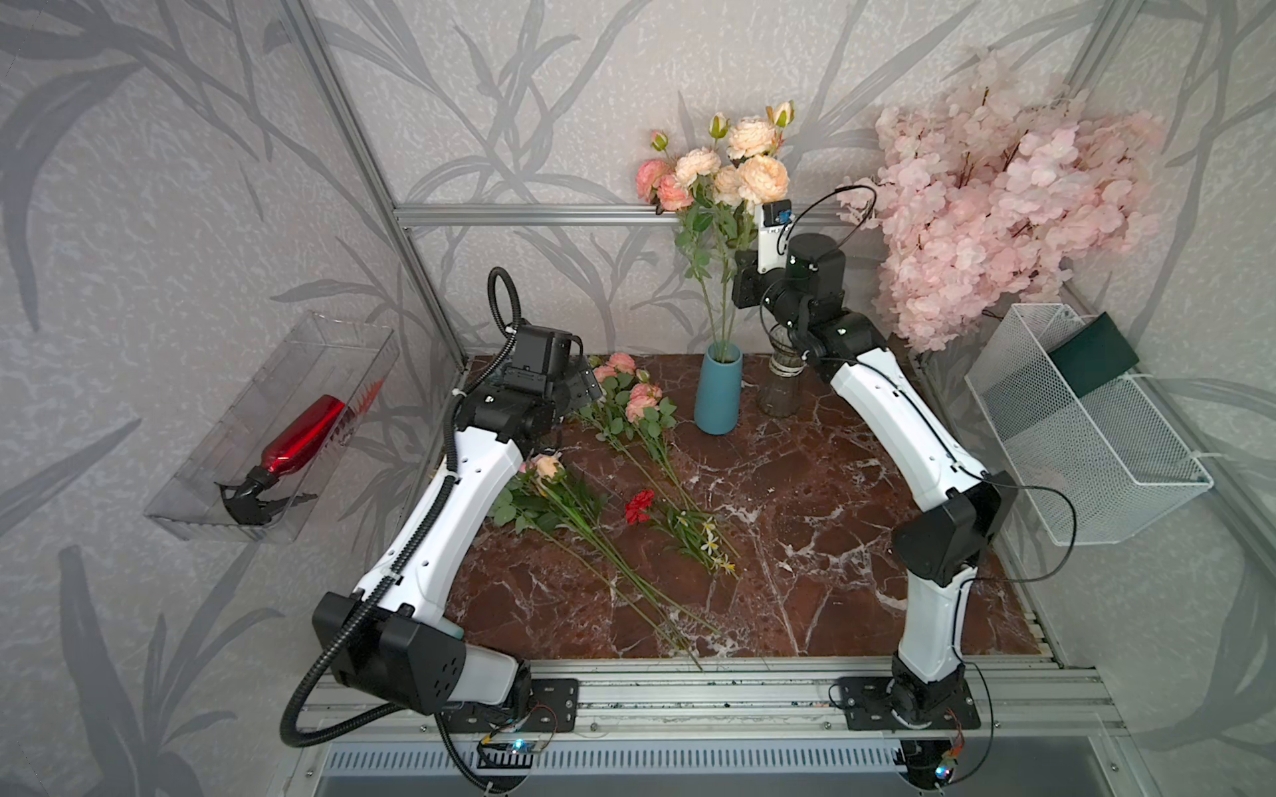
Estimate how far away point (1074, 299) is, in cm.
80.1
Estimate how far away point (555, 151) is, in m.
0.890
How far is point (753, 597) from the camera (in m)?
0.861
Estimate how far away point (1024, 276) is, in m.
0.797
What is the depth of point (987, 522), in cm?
51.6
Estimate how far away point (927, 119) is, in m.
0.733
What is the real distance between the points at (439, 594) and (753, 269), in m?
0.533
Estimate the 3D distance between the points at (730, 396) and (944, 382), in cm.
59.4
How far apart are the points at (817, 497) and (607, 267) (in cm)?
66.2
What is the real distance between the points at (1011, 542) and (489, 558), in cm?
101.0
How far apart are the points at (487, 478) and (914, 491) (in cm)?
44.6
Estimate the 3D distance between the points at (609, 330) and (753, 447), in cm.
45.8
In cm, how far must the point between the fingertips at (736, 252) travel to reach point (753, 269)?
10.6
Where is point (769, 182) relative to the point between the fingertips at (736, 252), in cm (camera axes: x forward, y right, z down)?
-11.9, 2.8, -5.5
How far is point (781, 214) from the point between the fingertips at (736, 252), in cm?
13.9
